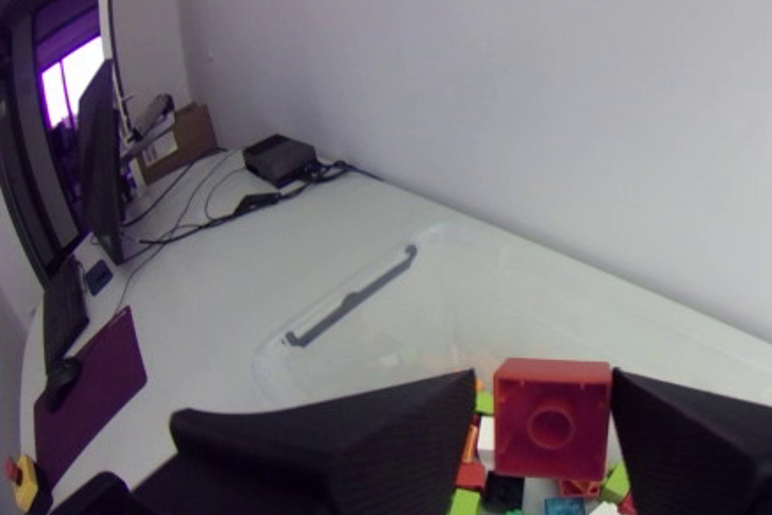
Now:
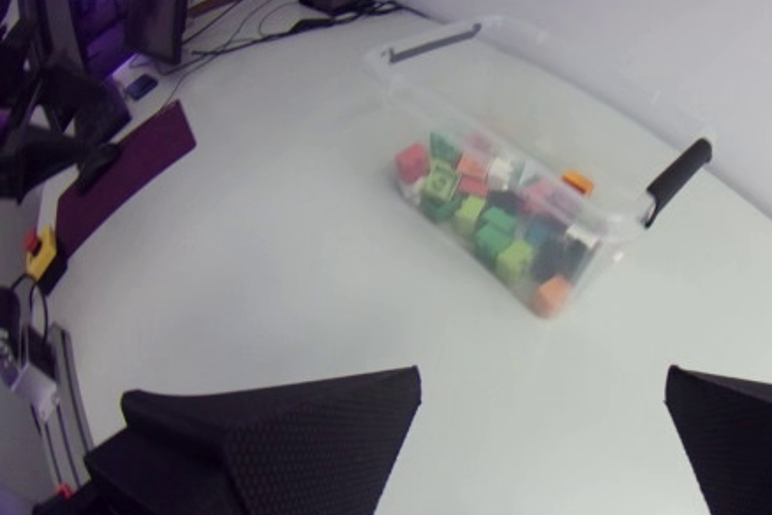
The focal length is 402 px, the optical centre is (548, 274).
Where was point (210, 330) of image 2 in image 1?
out of view
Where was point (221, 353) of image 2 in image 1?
out of view
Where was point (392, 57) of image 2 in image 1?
[294, 342]
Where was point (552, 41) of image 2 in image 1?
[521, 260]
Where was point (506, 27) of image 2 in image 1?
[452, 237]
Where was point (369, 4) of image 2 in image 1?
[315, 169]
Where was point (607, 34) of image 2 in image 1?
[590, 180]
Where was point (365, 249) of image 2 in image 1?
out of view
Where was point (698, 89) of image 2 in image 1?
[718, 232]
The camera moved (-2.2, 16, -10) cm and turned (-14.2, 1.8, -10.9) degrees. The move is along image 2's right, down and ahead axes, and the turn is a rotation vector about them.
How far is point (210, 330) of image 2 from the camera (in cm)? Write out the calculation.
In image 1: out of view, so can't triangulate
Depth by eye: about 29.4 cm
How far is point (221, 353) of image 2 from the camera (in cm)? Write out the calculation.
In image 1: out of view, so can't triangulate
Depth by eye: about 28.6 cm
